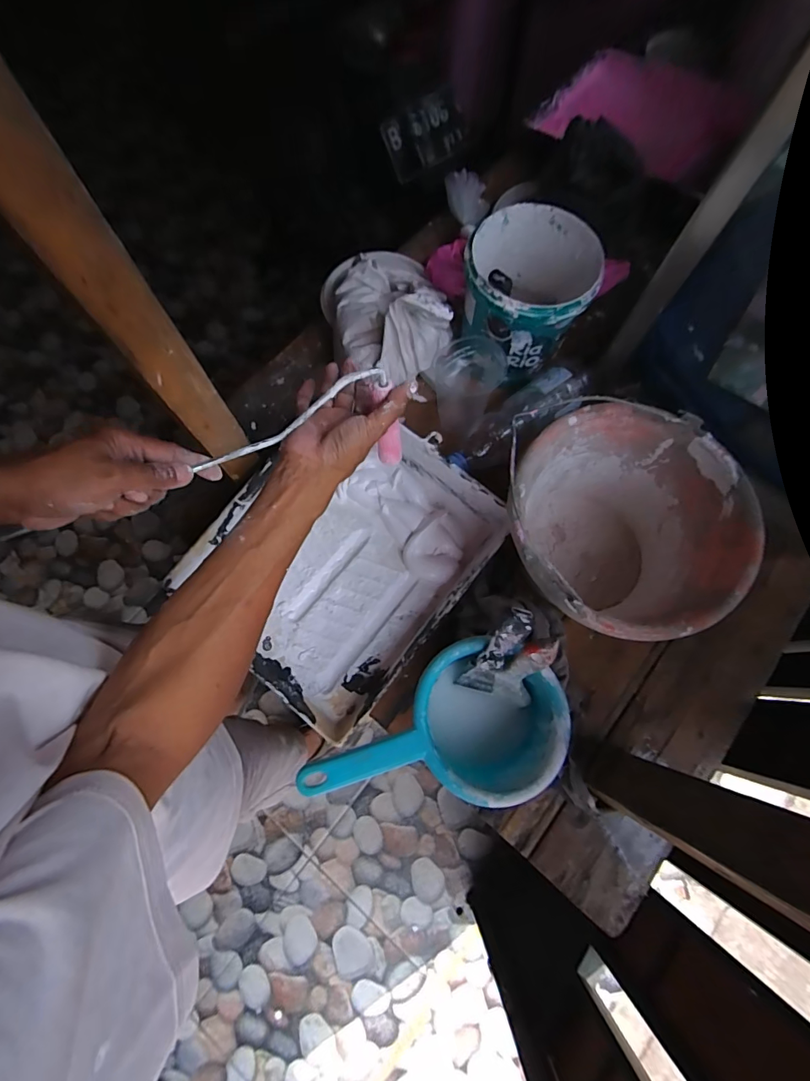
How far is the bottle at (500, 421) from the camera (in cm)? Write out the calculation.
Edge pixels: (459, 468), (572, 373)
Real size across the view ≈ 20.0 cm
Size in the image = sqrt((572 - 459)^2 + (468 - 373)^2) = 148 px
Focal length ≈ 440 px
Depth = focal length * real size / size in the image = 440 * 20.0 / 148 = 59.5 cm
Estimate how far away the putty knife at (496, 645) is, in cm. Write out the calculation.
Edge pixels: (530, 611), (468, 688)
Real size across the view ≈ 9.7 cm
Size in the image = sqrt((530 - 468)^2 + (688 - 611)^2) = 99 px
Depth = focal length * real size / size in the image = 440 * 9.7 / 99 = 43.1 cm
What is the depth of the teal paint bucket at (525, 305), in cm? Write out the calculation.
Edge pixels: (521, 202), (521, 382)
Real size across the view ≈ 24.3 cm
Size in the image = 382 - 202 = 180 px
Depth = focal length * real size / size in the image = 440 * 24.3 / 180 = 59.4 cm
